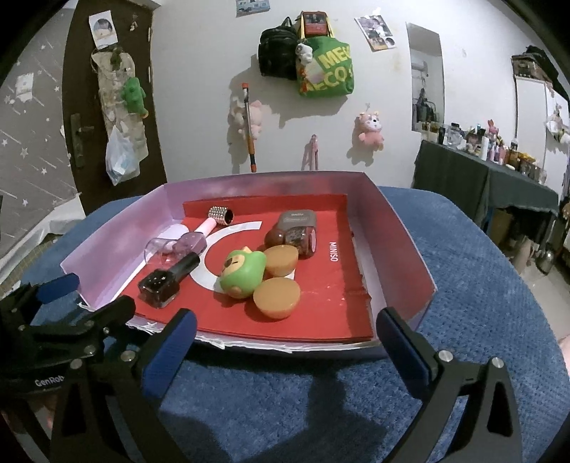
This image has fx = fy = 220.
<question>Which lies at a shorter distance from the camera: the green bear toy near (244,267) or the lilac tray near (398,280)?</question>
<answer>lilac tray</answer>
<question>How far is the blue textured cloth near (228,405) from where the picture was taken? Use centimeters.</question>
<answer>11</answer>
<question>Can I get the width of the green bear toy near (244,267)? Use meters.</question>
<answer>0.03</answer>
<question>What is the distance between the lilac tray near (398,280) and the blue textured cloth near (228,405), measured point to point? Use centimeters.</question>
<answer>15</answer>
